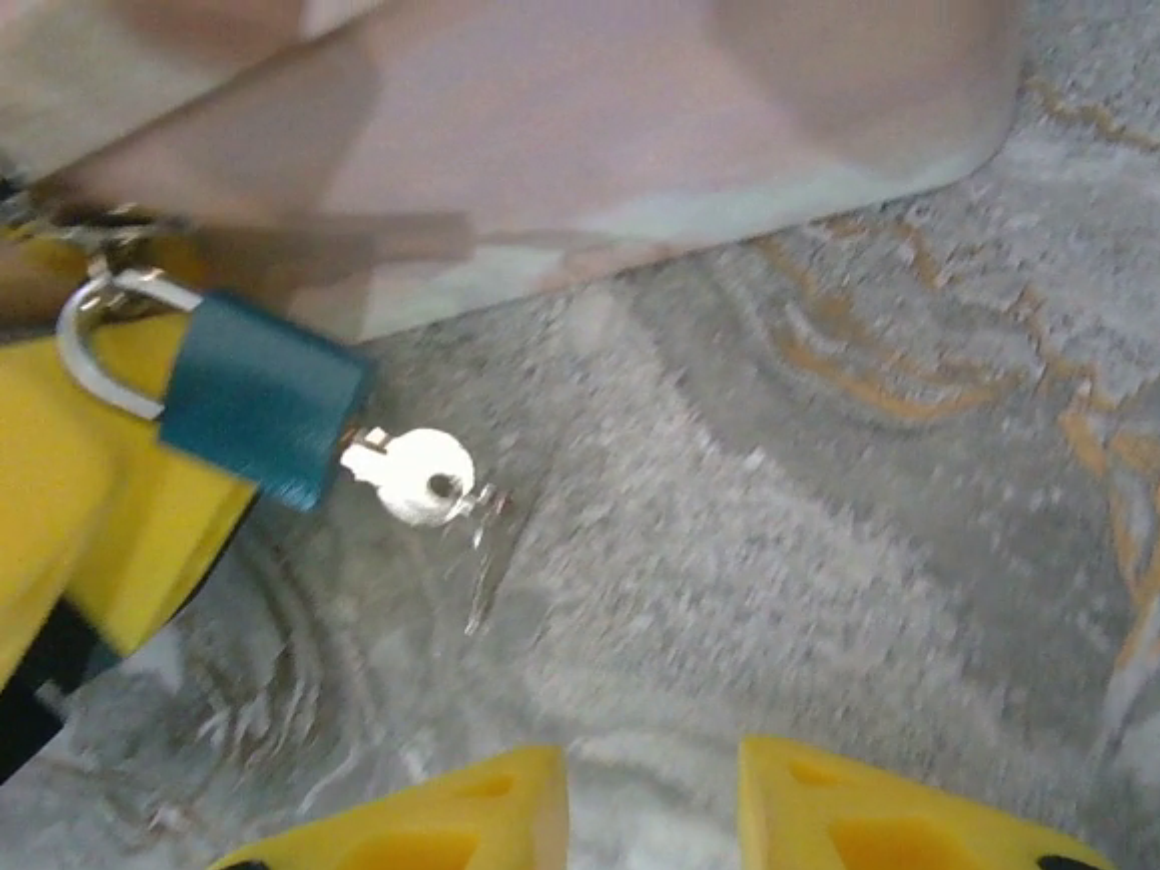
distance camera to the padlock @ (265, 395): 110 mm
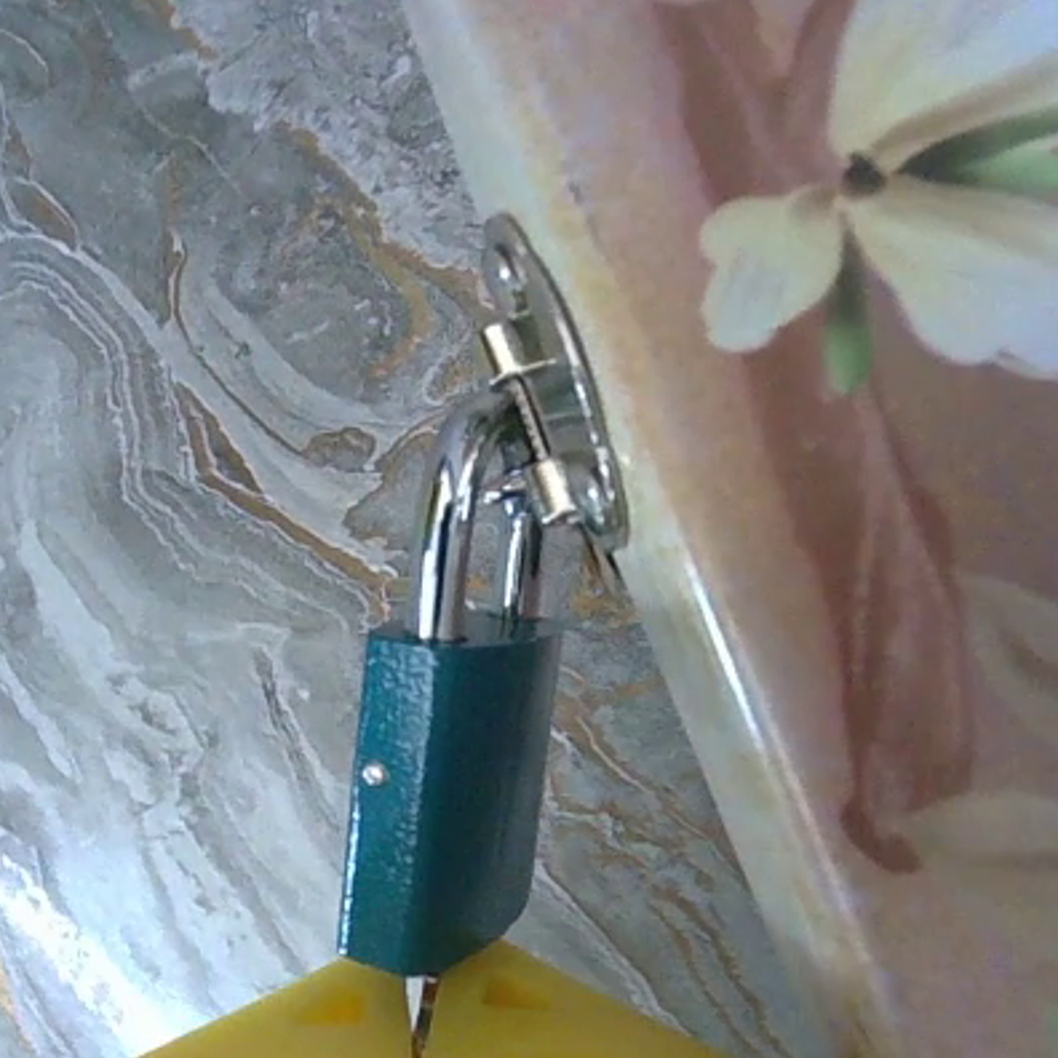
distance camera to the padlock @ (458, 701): 75 mm
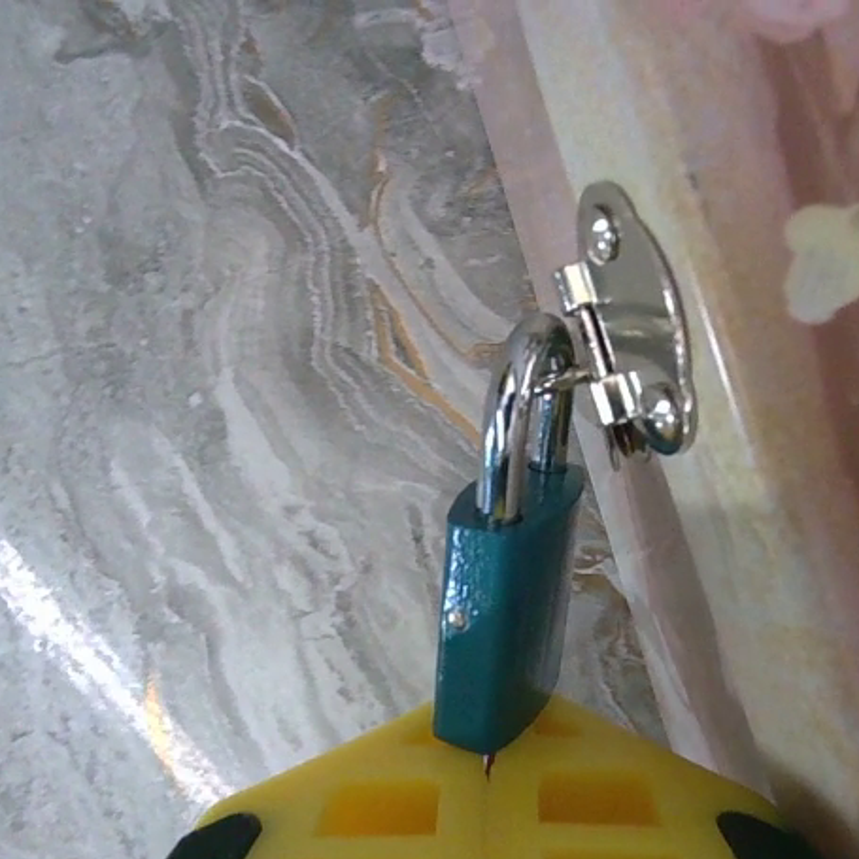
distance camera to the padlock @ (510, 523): 70 mm
